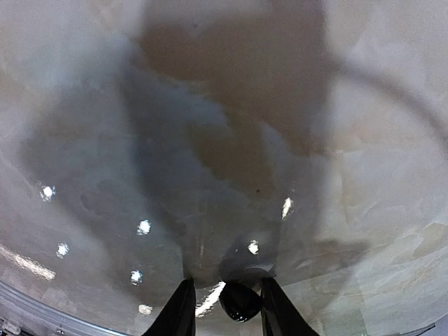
Estimate depth: the glossy black earbud located at (239, 301).
[1] 2.2 inches
[2] 3.4 inches
Answer: 2
What lateral offset do the fingertips have to make up to be aligned with the glossy black earbud located at (239, 301)? (Unit: inches)
Answer: 0.2 inches right
